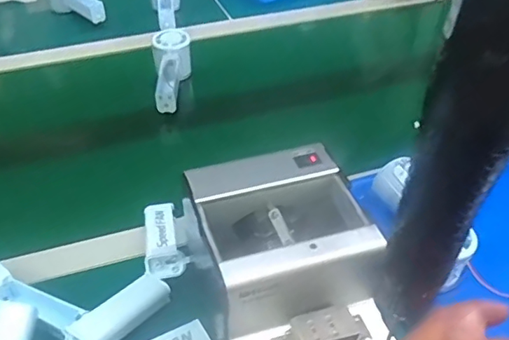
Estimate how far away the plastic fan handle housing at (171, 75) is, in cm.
76.8
